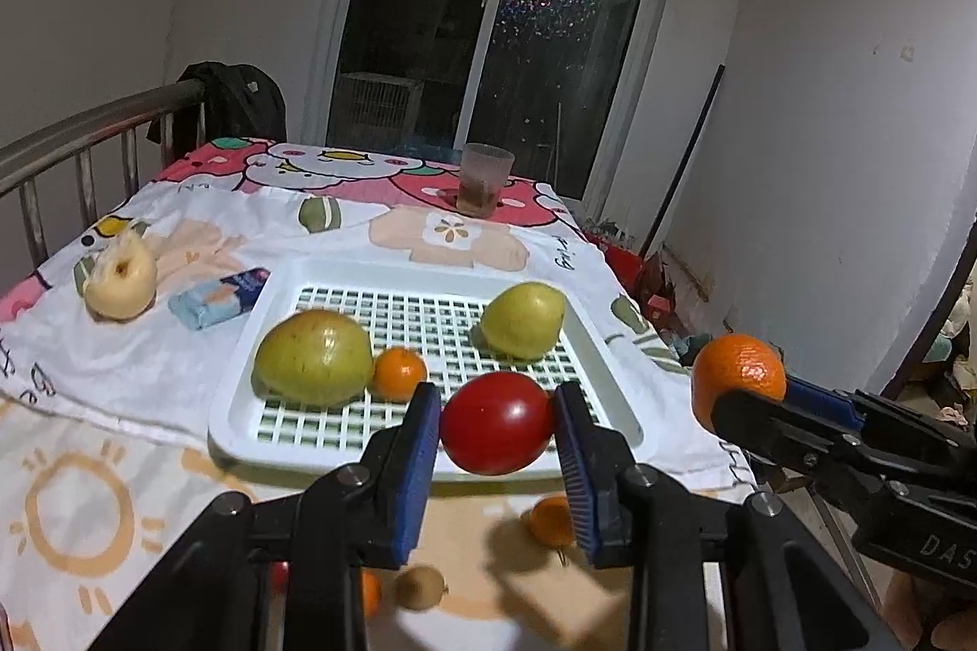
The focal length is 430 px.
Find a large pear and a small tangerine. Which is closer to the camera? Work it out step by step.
Large pear: pixel (314, 365), depth ≈ 25.0 cm
Small tangerine: pixel (399, 374), depth ≈ 29.3 cm
Comparison: 25.0 < 29.3
Closer to the camera: large pear
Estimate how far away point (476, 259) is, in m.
0.560
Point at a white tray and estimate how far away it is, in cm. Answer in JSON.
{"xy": [336, 270], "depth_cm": 41.5}
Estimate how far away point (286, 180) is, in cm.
66.5
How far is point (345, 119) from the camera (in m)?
2.052
